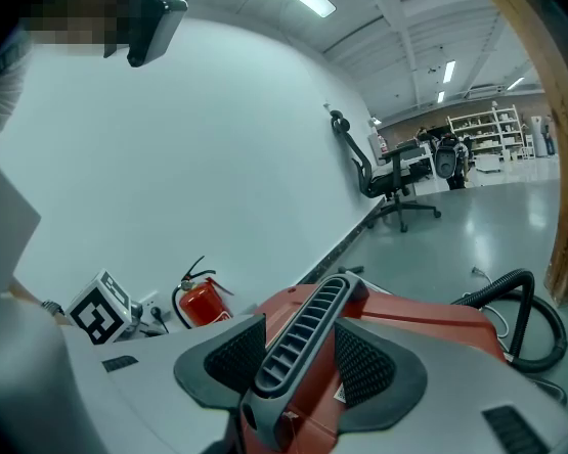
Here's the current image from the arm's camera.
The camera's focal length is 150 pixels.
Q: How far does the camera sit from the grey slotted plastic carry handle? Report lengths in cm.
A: 10.3
